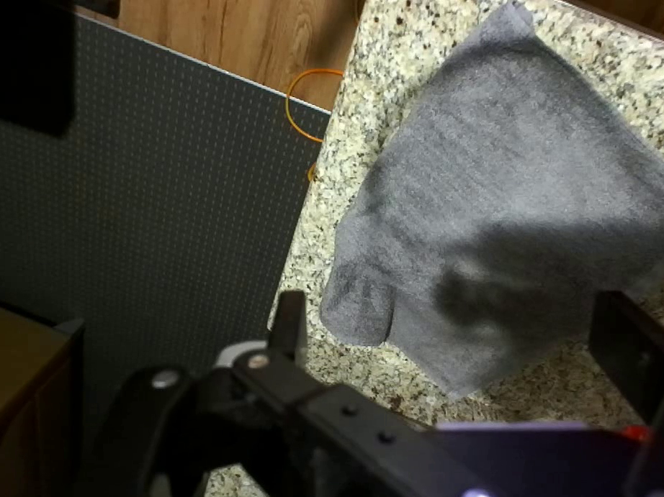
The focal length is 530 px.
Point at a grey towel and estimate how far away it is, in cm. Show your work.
Pixel: (521, 211)
Endpoints: (389, 340), (614, 110)
Size in the image = √((614 - 389)² + (340 - 110)²) = 322 px
Physical size ≈ 37.7 cm
Distance = focal length × physical size / size in the image = 530 × 37.7 / 322 = 62.1 cm
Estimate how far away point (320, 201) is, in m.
0.613
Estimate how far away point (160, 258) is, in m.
1.803
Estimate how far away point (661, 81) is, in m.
0.478
